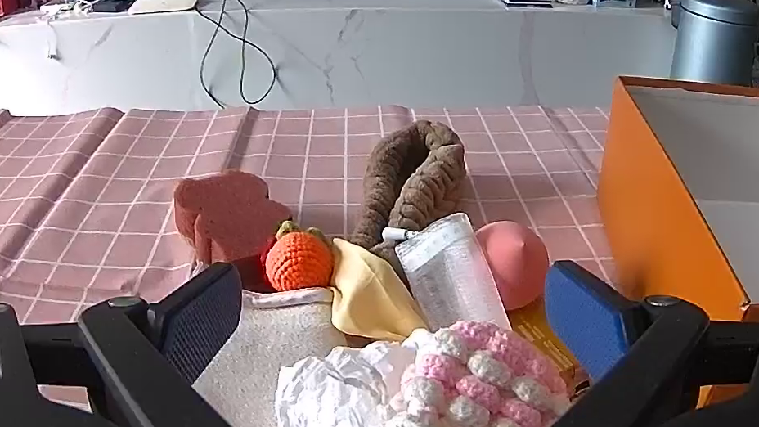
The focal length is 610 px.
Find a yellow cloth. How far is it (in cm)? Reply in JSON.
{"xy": [366, 293], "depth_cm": 34.2}
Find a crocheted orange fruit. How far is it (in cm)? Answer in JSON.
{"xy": [298, 258], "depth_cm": 35.8}
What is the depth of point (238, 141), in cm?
62.4
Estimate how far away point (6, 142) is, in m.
0.610
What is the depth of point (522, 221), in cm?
49.7
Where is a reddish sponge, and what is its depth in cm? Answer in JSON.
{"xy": [226, 215], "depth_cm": 43.2}
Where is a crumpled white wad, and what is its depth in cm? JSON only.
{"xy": [333, 387], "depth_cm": 28.7}
